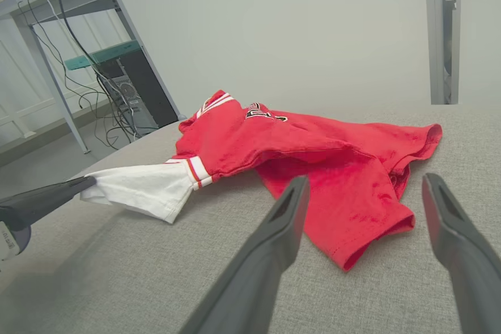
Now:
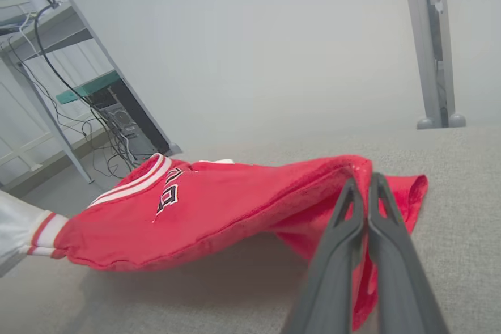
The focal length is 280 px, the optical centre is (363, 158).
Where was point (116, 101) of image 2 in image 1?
[123, 73]
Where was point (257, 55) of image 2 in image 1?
[279, 34]
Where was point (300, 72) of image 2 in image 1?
[318, 54]
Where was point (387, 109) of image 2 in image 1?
[395, 95]
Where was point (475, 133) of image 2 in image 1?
[481, 104]
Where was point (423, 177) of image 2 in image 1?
[438, 126]
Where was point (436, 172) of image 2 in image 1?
[448, 127]
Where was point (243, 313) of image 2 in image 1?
hidden
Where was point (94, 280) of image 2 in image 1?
hidden
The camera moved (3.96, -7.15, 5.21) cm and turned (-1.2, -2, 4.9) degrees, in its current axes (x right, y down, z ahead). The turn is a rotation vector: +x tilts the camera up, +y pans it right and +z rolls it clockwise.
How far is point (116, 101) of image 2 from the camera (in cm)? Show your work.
Same point in image 1: (123, 73)
Lens distortion: too large to triangulate
Depth by eye ≈ 137.3 cm
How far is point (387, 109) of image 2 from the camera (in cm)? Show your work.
Same point in image 1: (395, 95)
Lens distortion: small
With the camera's turn undone = (395, 95) rotated by (1.2, 2, -4.9) degrees = (399, 86)
Disparity in y = 86 - 109 = -23 px
Pixels from centre = 86 - 158 = -72 px
Depth = (focal length · move down - pixels from centre · move ahead) / disparity = (280 · (-7.15) - (-72) · 5.21) / (-23) = (-2002 - (-375.12)) / (-23) = -1626.88 / (-23) = 70.7 cm
